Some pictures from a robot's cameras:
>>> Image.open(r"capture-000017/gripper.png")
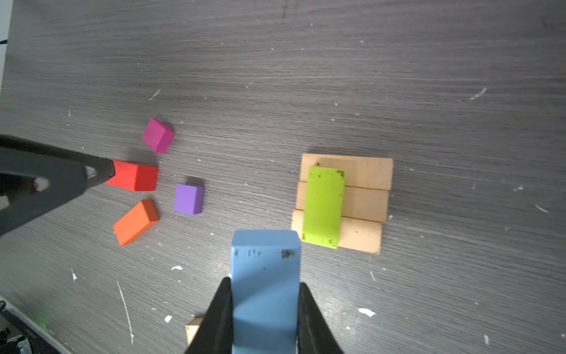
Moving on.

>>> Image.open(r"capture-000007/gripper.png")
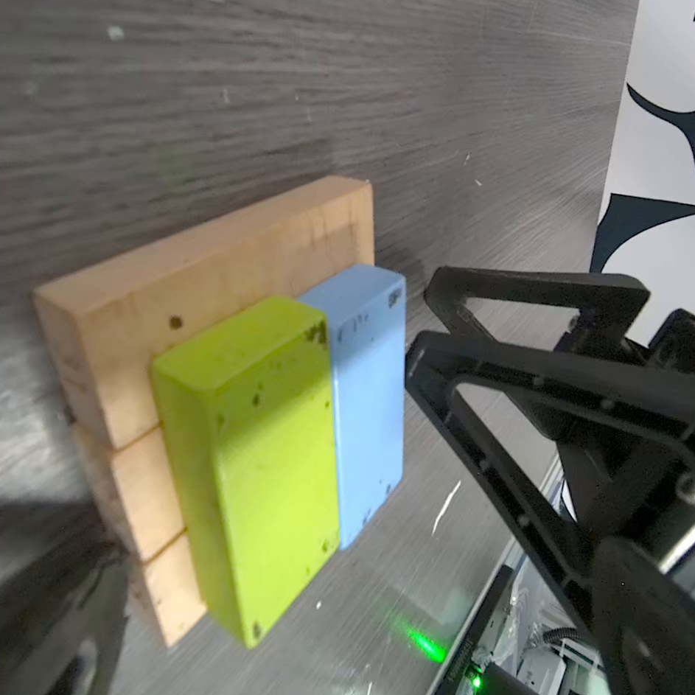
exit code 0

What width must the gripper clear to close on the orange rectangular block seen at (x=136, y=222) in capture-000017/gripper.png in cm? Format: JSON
{"estimate_cm": 3.3}

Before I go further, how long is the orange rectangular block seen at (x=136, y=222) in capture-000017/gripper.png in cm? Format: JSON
{"estimate_cm": 6.2}

